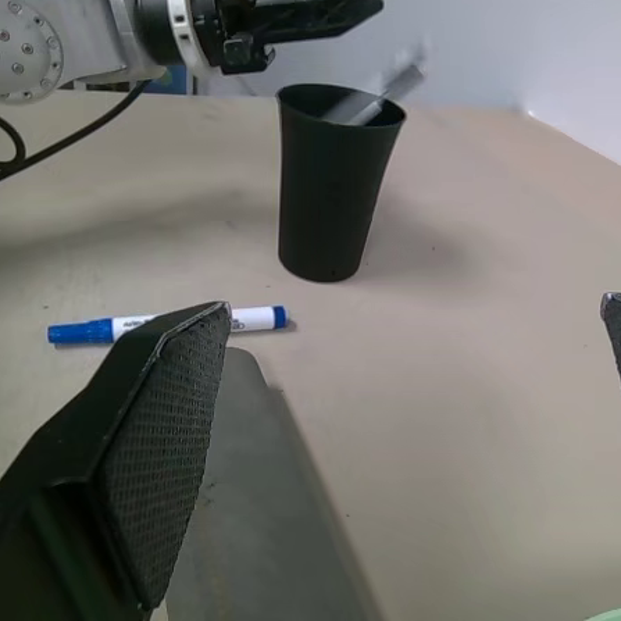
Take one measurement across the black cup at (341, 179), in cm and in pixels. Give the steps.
Physical size ≈ 12.3 cm
Edge pixels: (341, 88), (341, 279)
Apparent size = 279 − 88 = 191 px
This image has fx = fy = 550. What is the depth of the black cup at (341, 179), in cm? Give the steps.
Distance = focal length × physical size / apparent size = 550 × 12.3 / 191 = 35.4 cm
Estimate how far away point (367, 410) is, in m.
0.268
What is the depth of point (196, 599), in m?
0.176
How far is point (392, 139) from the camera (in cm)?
30.9
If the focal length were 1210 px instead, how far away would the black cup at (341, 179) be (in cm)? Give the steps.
Distance = focal length × physical size / apparent size = 1210 × 12.3 / 191 = 77.9 cm
